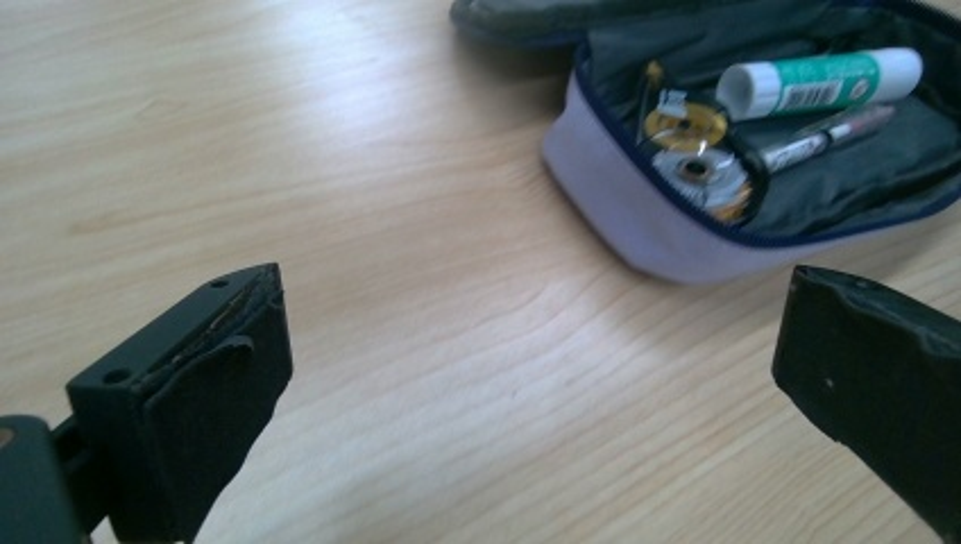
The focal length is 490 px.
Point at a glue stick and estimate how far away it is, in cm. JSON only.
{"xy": [828, 82], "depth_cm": 22.7}
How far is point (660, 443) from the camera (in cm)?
15.8
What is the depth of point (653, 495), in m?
0.150
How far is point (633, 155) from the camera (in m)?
0.167
